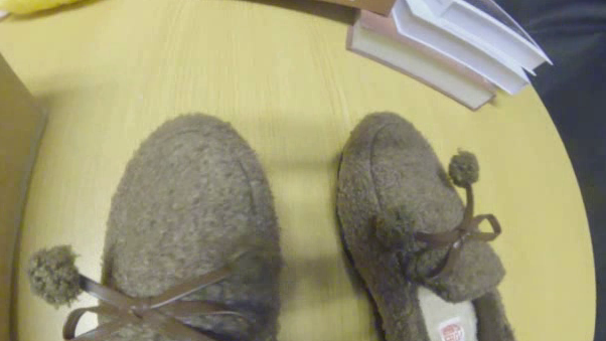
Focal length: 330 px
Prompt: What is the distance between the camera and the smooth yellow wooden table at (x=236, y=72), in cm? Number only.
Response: 26.2

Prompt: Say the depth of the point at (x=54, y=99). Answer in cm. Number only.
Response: 20.3

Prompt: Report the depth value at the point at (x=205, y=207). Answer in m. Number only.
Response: 0.136

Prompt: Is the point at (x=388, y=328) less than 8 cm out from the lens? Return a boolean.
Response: False

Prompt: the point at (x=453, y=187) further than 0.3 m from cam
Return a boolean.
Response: False

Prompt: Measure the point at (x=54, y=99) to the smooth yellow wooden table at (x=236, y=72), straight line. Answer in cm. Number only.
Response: 14.8

